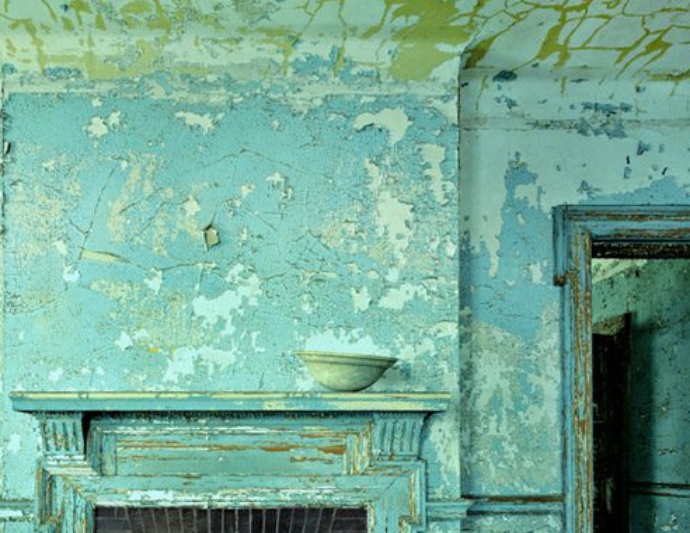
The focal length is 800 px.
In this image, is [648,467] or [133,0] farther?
[648,467]

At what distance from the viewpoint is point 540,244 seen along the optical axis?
13.4 ft

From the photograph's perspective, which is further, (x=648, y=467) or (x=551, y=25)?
(x=648, y=467)

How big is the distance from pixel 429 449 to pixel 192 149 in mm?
1744

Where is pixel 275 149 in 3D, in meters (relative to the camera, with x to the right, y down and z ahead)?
(-0.33, -0.53, 3.64)

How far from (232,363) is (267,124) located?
3.62 ft

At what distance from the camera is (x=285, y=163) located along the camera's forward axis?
3640 mm

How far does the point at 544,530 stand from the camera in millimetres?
3937

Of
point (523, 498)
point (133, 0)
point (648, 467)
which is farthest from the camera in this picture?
point (648, 467)

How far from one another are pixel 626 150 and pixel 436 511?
6.63 feet

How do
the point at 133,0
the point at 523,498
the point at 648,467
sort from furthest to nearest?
1. the point at 648,467
2. the point at 523,498
3. the point at 133,0

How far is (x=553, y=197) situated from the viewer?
4107 millimetres

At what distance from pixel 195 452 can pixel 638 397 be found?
4.23 m

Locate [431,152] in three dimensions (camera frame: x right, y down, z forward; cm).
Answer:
(38, -52, 373)

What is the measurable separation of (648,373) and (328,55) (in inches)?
158

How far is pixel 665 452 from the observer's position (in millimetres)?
6086

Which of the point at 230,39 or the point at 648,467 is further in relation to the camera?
the point at 648,467

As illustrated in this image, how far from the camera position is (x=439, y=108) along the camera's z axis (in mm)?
3764

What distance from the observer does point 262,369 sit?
3525mm

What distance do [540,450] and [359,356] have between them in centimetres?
121

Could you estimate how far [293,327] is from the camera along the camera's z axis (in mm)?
3563

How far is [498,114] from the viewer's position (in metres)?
4.12

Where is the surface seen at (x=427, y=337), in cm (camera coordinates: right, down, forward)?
(36, 32, 367)
